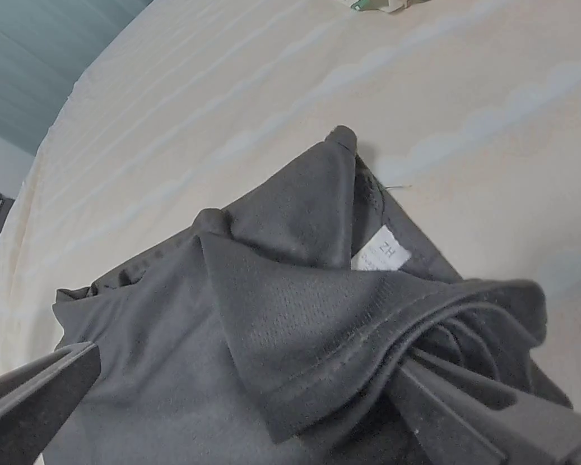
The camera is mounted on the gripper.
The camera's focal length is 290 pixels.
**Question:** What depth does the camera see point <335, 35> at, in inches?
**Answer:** Roughly 8.1 inches from the viewpoint.

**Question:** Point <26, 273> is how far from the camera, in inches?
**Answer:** Point <26, 273> sits about 14.9 inches away.

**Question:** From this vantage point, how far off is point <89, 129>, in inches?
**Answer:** Roughly 19.4 inches from the viewpoint.

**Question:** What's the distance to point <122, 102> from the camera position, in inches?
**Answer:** Its depth is about 16.9 inches.

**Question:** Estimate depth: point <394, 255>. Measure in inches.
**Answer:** 5.3 inches from the camera.

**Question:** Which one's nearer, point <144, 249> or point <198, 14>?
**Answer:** Going with point <144, 249>.

